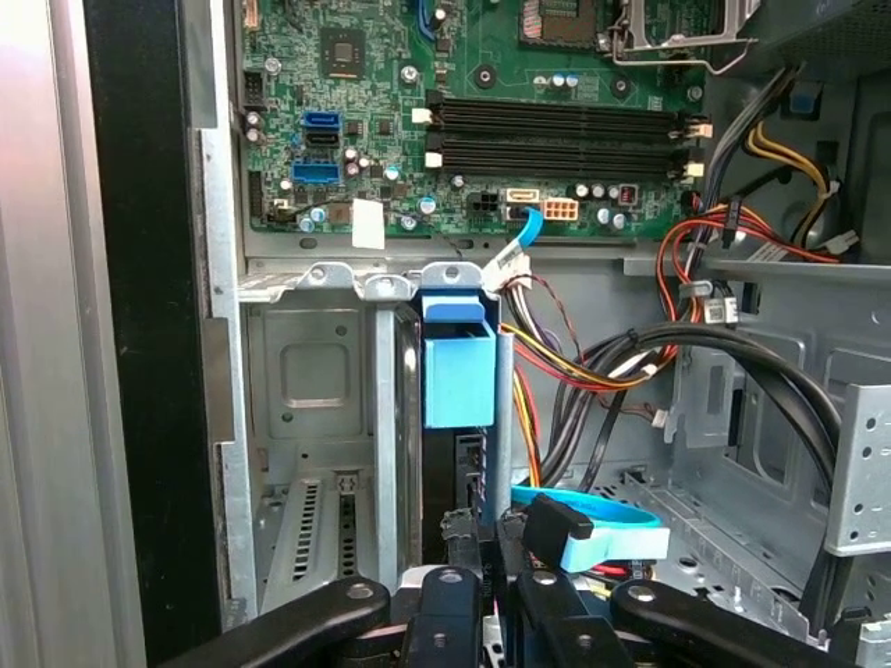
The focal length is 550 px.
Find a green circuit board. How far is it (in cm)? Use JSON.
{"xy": [295, 38], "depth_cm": 26.4}
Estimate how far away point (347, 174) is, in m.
0.28
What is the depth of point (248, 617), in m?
0.15
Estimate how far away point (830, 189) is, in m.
0.27
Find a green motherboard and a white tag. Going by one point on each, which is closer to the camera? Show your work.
Green motherboard: at (511, 75), depth ≈ 28.4 cm
White tag: at (369, 235), depth ≈ 23.2 cm
Comparison: 23.2 < 28.4
Closer to the camera: white tag
